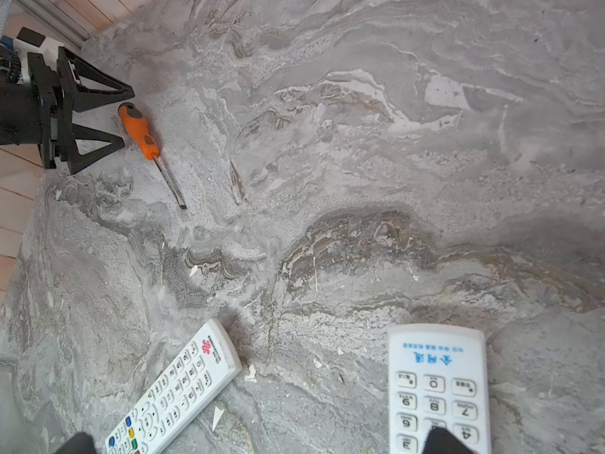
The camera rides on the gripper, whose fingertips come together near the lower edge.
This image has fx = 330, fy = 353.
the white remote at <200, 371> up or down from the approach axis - down
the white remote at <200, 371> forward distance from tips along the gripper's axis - 14.6 cm
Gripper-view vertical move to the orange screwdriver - up
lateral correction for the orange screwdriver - left
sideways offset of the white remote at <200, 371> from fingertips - 4.4 cm left
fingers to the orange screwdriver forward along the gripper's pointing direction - 39.0 cm
